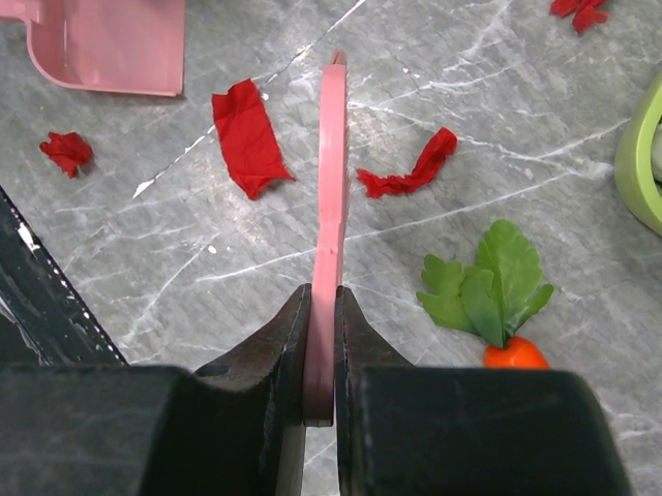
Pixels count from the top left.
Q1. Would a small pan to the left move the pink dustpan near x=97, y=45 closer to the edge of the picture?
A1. no

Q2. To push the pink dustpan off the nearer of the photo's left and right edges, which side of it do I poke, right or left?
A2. right

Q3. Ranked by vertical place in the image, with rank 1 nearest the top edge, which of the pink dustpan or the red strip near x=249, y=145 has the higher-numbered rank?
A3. the red strip

